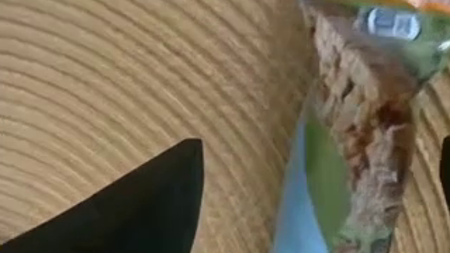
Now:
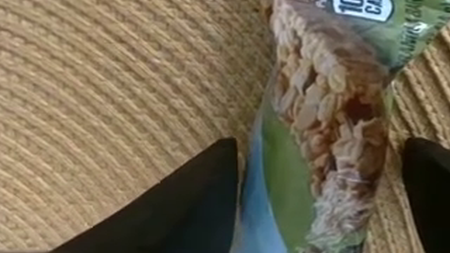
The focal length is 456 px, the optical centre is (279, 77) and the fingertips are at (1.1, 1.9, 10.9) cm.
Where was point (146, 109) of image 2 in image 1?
[198, 115]
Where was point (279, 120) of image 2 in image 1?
[320, 124]
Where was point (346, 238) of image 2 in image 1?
[376, 231]
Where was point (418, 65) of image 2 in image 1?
[442, 78]
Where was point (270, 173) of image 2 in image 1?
[311, 171]
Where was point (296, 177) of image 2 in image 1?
[333, 175]
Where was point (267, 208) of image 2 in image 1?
[307, 202]
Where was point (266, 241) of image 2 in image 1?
[305, 231]
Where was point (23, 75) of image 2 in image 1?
[89, 83]
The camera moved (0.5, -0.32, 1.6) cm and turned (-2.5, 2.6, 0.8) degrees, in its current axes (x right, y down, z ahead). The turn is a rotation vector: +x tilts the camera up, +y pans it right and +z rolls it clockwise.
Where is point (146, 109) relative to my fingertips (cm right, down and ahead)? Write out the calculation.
Same point in image 1: (198, 115)
Lens distortion: small
With the camera's turn undone = (198, 115) rotated by (2.5, -2.6, -0.8) degrees = (177, 97)
Disparity in x = 177 - 146 = 31 px
Pixels from centre = 177 - 279 = -102 px
Depth = (focal length · move right - pixels from centre · move ahead) / disparity = (456 · 0.5 - (-102) · 1.6) / 31 = (228 - (-163.2)) / 31 = 391.2 / 31 = 12.6 cm
Right of the camera = (x - centre x) · depth / focal length = (146 - 279) · 12.6 / 456 = -3.7 cm
Down from the camera = (y - centre y) · depth / focal length = (109 - 77) · 12.6 / 456 = 0.9 cm
Offset = (right, down, depth) - fingertips = (-3.7, 0.9, 12.6) - (1.1, 1.9, 10.9) = (-4.8, -1.0, 1.7) cm
Would closing now pinch that exact spot? no
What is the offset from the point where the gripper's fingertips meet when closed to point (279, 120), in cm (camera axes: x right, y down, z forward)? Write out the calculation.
Same point in image 1: (320, 124)
Lens distortion: small
With the camera's turn undone = (320, 124) rotated by (2.5, -2.6, -0.8) degrees = (300, 103)
Disparity in x = 300 - 279 = 21 px
Pixels from centre = 300 - 279 = 21 px
Depth = (focal length · move right - pixels from centre · move ahead) / disparity = (456 · 0.5 - 21 · 1.6) / 21 = (228 - 33.6) / 21 = 194.4 / 21 = 9.3 cm
Right of the camera = (x - centre x) · depth / focal length = (279 - 279) · 9.3 / 456 = 0.0 cm
Down from the camera = (y - centre y) · depth / focal length = (120 - 77) · 9.3 / 456 = 0.9 cm
Offset = (right, down, depth) - fingertips = (0.0, 0.9, 9.3) - (1.1, 1.9, 10.9) = (-1.1, -1.0, -1.6) cm
Would closing now pinch that exact spot? maybe
